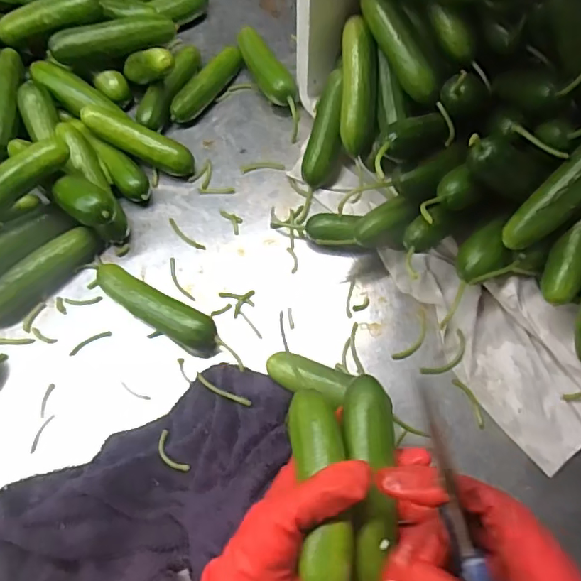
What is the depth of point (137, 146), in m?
0.503
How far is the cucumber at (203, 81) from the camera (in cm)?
56.4
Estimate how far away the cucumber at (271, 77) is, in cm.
56.3
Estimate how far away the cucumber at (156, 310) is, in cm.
46.6
